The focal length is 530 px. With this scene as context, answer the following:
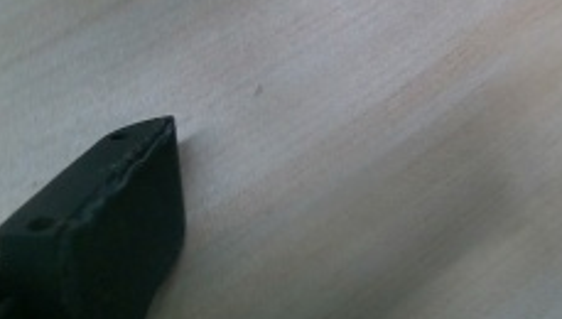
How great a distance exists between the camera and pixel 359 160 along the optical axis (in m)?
0.110

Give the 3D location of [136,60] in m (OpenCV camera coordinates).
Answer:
(-0.029, -0.020, 0.110)

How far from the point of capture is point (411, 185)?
110mm

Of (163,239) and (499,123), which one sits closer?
(163,239)

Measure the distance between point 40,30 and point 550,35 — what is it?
4.38 inches

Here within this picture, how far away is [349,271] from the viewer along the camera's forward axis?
107 mm

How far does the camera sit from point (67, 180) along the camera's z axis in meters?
0.075

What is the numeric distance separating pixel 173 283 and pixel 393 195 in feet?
0.152

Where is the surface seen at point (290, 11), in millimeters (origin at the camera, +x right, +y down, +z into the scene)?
(2, -32, 114)

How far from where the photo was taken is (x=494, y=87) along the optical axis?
114 mm

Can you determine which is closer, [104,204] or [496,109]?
[104,204]

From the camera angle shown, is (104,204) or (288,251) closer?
(104,204)

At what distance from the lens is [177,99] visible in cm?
11.0

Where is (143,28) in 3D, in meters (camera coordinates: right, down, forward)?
(-0.028, -0.027, 0.111)

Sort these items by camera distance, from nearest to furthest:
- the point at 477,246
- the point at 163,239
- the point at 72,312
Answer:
the point at 72,312 → the point at 163,239 → the point at 477,246

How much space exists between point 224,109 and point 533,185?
2.69 inches

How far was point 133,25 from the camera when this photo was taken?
0.365ft

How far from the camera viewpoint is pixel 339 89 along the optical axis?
112 mm

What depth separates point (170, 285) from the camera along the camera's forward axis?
0.343 feet

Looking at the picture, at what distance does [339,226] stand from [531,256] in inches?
1.63

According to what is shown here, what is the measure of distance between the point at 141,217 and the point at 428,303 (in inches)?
2.35

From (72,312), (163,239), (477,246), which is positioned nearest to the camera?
(72,312)
